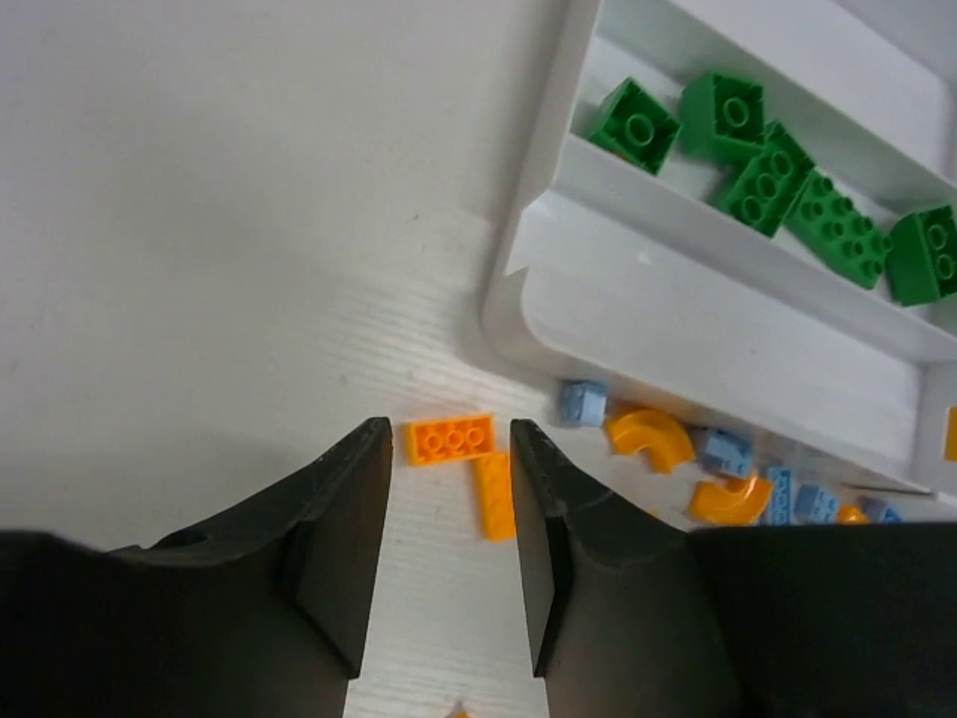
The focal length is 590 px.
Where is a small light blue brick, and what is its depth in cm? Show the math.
Pixel: (583, 397)
Endpoints: (559, 403), (606, 403)
Span in the image = 606 − 559 = 47 px
True span ≈ 1.9 cm
Distance = focal length × true span ÷ span in the image = 590 × 1.9 ÷ 47 = 23.9 cm
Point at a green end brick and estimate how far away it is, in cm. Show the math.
Pixel: (633, 127)
Endpoints: (601, 105), (673, 143)
Span in the image = √((673 − 601)² + (143 − 105)²) = 81 px
True span ≈ 3.5 cm
Distance = focal length × true span ÷ span in the image = 590 × 3.5 ÷ 81 = 25.5 cm
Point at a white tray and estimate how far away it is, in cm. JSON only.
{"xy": [625, 284], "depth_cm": 25.5}
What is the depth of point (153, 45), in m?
0.196
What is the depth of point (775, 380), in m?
0.282
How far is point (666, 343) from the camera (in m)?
0.260
